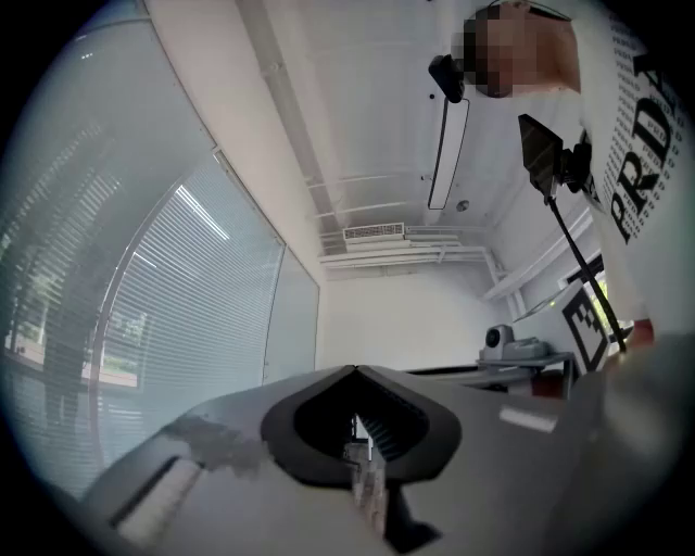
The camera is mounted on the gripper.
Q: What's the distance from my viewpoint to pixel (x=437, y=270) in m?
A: 2.85
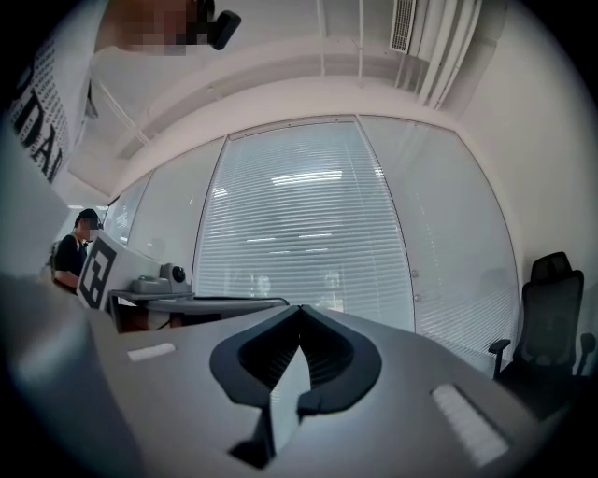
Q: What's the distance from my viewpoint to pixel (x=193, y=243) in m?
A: 0.73
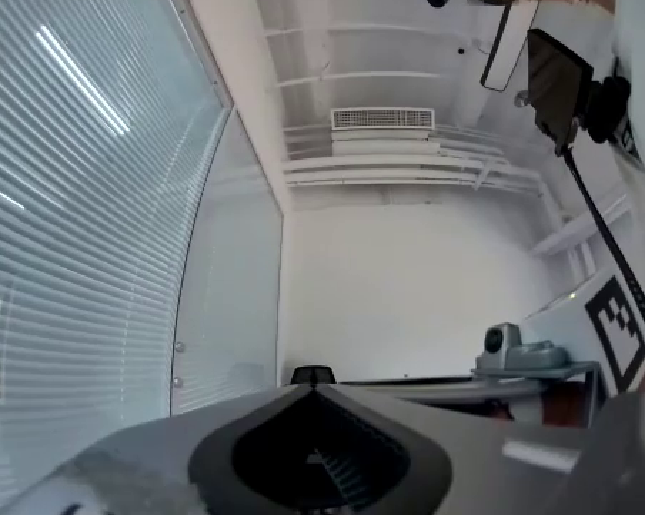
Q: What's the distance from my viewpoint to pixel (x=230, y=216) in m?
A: 1.05
